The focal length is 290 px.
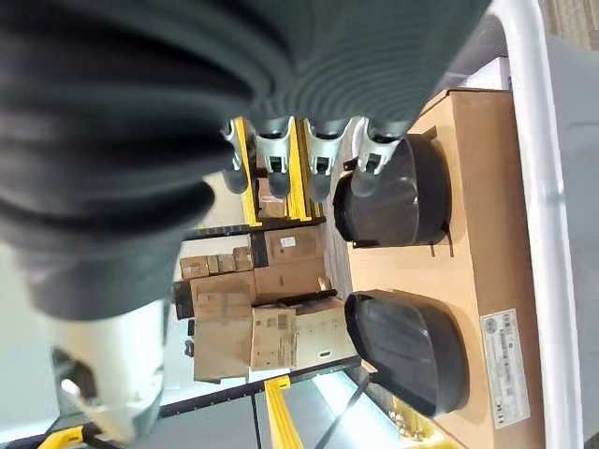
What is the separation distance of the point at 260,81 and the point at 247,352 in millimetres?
1797

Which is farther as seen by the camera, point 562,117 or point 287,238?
point 287,238

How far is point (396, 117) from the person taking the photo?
90 millimetres

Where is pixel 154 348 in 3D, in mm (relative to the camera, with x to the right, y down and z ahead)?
(-36, 30, 82)

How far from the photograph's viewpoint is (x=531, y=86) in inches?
11.33

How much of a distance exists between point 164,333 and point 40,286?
35mm

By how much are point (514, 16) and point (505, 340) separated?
33.4cm

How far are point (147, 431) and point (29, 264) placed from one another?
0.064 meters

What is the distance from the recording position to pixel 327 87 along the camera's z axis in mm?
75

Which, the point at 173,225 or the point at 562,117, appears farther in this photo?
the point at 562,117

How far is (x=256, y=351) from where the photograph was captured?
5.441 feet

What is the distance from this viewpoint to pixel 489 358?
0.332 meters

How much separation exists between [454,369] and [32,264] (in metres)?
0.417

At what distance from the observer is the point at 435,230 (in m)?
0.361

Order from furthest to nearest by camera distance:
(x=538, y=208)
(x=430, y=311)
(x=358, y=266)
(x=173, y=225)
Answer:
(x=358, y=266)
(x=430, y=311)
(x=538, y=208)
(x=173, y=225)

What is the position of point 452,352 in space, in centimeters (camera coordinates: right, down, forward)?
(20.1, 13.6, 35.7)

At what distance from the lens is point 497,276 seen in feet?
1.106

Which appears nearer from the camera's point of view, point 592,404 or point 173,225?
point 173,225

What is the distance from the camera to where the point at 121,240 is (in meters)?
0.061

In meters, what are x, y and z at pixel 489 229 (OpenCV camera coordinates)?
(0.231, -0.011, 0.335)

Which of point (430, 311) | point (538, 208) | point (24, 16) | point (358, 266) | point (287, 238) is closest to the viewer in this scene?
point (24, 16)

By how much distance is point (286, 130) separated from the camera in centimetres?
12.6
